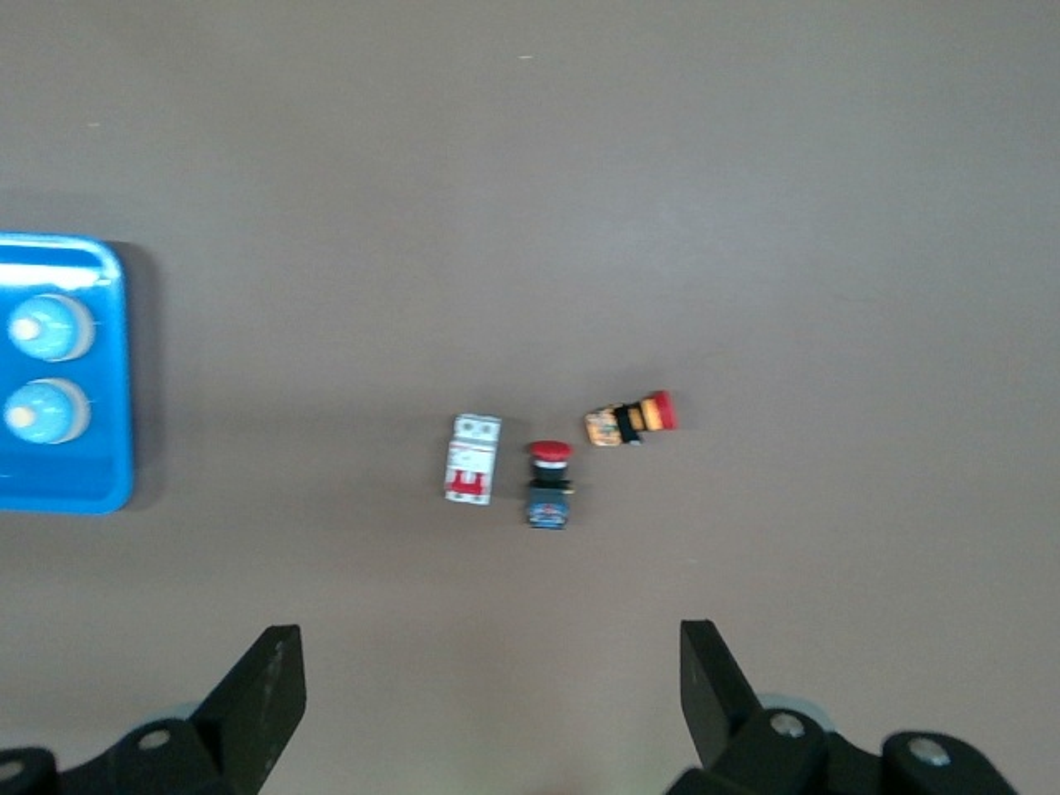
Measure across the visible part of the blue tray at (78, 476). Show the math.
Actual span ≈ 26.2 cm
Edges: (67, 236), (67, 512)
Span in the image = 512 − 236 = 276 px
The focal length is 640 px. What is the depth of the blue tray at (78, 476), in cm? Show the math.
Distance from the camera = focal length × actual span / span in the image = 640 × 26.2 / 276 = 60.8 cm
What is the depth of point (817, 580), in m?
0.623
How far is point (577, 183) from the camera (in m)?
0.581
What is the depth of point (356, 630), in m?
0.650
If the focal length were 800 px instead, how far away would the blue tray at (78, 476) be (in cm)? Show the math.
Distance from the camera = focal length × actual span / span in the image = 800 × 26.2 / 276 = 75.9 cm
